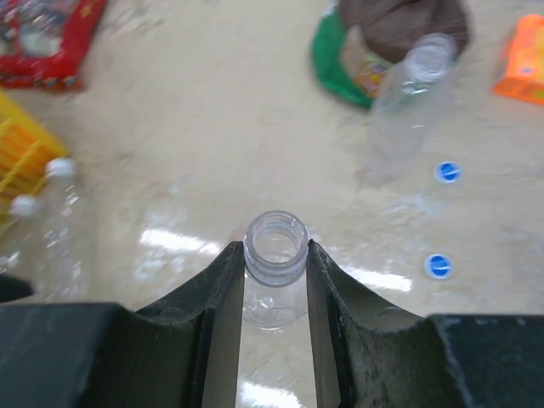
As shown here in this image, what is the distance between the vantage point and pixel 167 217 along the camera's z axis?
452mm

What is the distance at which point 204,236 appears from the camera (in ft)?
1.441

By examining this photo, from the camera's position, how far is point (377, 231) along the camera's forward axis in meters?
0.423

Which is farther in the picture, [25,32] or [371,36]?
[25,32]

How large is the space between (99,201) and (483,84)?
56.8 centimetres

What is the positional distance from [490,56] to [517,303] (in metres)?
0.350

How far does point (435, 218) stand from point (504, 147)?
141 mm

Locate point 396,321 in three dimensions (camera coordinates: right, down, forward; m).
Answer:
(0.012, 0.011, 0.033)

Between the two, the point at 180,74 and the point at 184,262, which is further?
the point at 180,74

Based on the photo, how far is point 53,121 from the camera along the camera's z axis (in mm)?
511

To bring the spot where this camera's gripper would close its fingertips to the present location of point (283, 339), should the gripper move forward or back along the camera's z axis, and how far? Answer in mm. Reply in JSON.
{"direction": "forward", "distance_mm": 239}

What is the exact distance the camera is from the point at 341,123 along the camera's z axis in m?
0.471

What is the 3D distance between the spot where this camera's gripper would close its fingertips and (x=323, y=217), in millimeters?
291

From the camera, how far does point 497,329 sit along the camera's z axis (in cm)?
3.3

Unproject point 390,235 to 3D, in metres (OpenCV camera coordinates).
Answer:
(0.141, 0.033, 0.420)

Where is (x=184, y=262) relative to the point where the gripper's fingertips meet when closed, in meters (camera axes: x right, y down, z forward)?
(-0.120, 0.051, 0.282)

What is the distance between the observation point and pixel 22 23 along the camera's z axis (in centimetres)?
50.8

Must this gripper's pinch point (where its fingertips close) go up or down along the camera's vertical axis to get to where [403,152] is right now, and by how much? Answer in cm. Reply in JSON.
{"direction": "up", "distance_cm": 7.8}

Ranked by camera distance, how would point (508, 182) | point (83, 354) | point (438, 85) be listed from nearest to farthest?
point (83, 354) < point (438, 85) < point (508, 182)

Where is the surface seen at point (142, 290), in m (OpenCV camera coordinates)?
(-0.174, 0.104, 0.425)

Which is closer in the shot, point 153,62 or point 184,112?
point 184,112

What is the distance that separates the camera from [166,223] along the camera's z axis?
0.449 metres

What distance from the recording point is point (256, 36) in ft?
1.735

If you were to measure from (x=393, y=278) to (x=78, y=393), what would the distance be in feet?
1.356

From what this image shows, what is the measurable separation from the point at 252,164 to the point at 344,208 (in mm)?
139

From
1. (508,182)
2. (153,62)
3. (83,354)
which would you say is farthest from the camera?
(153,62)

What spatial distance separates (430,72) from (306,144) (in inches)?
8.67
